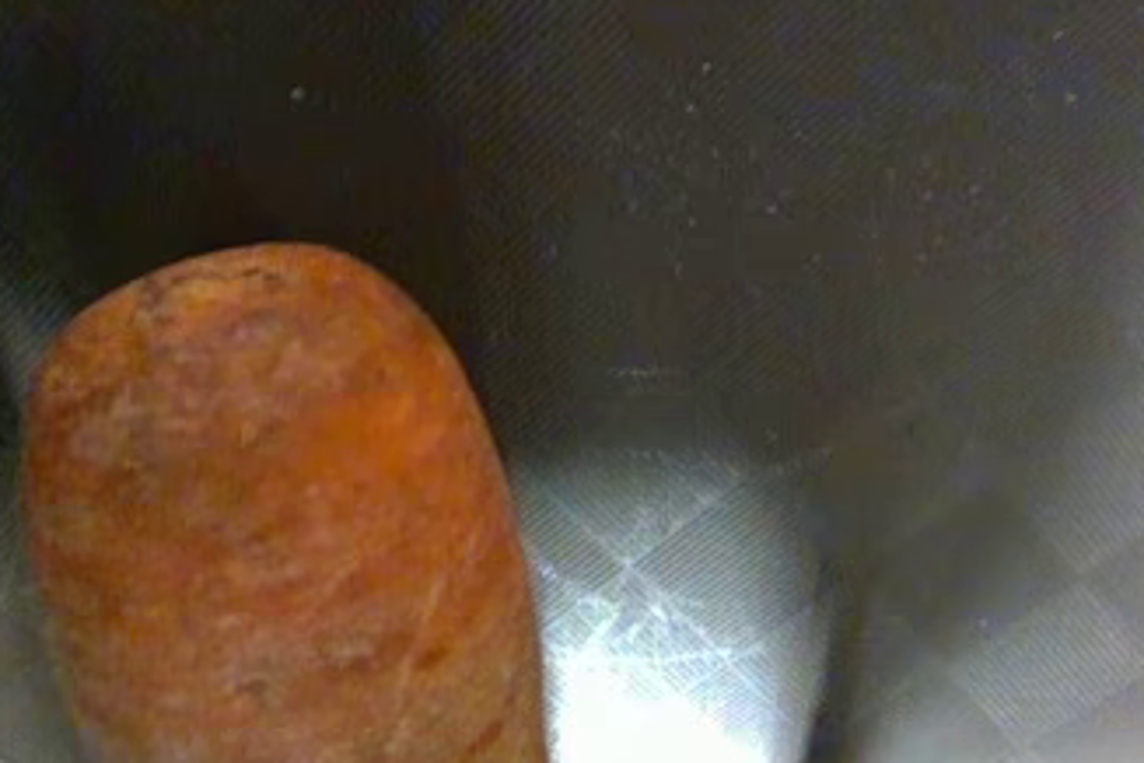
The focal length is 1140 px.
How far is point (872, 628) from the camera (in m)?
0.095
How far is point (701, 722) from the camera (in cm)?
9.9
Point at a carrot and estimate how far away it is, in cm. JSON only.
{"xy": [274, 537], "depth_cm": 6.2}
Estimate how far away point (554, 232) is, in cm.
7.8
